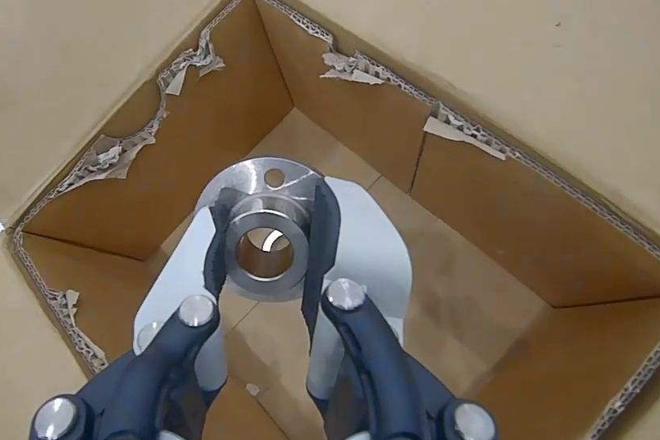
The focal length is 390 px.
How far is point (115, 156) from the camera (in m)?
0.279
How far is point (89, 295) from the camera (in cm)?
27.1
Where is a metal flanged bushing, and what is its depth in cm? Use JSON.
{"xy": [263, 199], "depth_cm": 12.5}
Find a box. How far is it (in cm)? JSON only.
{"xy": [455, 28], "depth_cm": 19.7}
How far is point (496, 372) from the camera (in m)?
0.289
